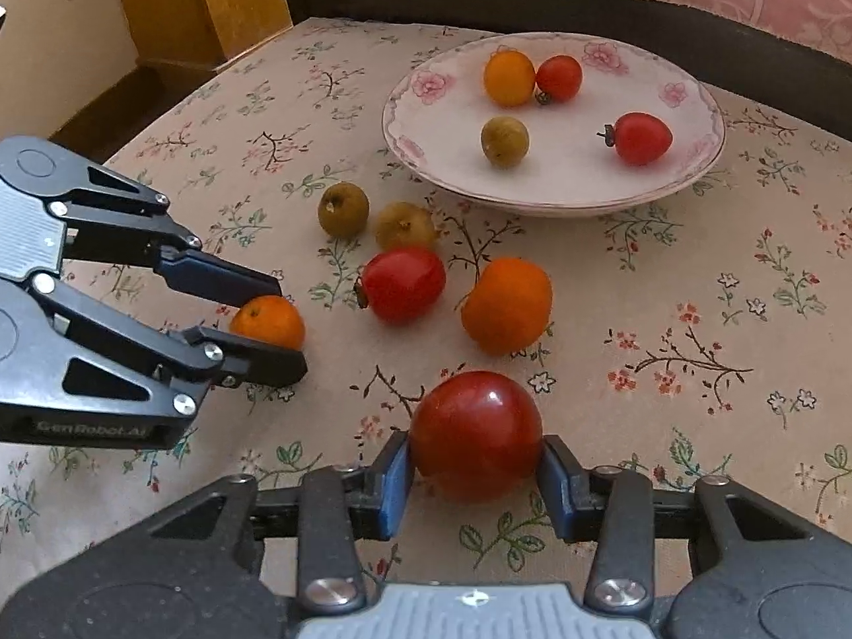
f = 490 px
Suppose the large dark red tomato at (475, 434) and the brown fruit at (343, 205) switched positions. On which side of the brown fruit at (343, 205) would the large dark red tomato at (475, 434) then be, right or left? -> left
Making a two-panel strip of the brown fruit at (343, 205) and the orange fruit at (508, 306) arranged as they are in the photo, which panel goes on the right, the brown fruit at (343, 205) or the orange fruit at (508, 306)? -> the orange fruit
Suppose the lens is sharp at the distance of the large dark red tomato at (475, 434). Is the brown fruit at (343, 205) blurry from being behind the focus or in front of the focus? -> behind the focus
